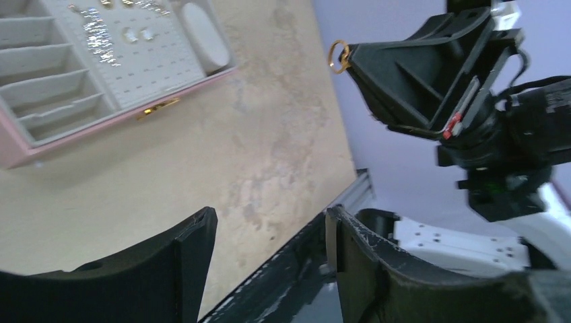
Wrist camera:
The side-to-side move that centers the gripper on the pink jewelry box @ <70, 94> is 162 millimeters left.
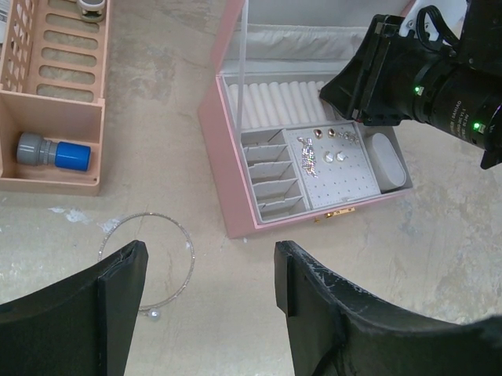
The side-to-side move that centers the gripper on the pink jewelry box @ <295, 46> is 79 millimeters right.
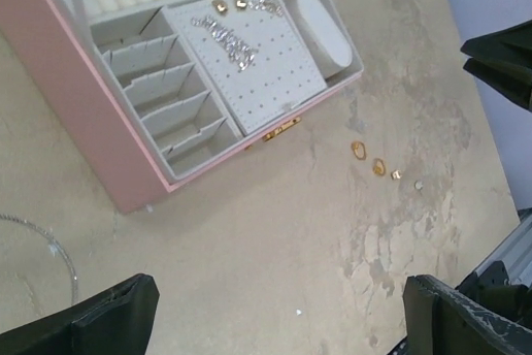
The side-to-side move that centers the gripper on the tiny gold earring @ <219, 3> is 56 millimeters left.
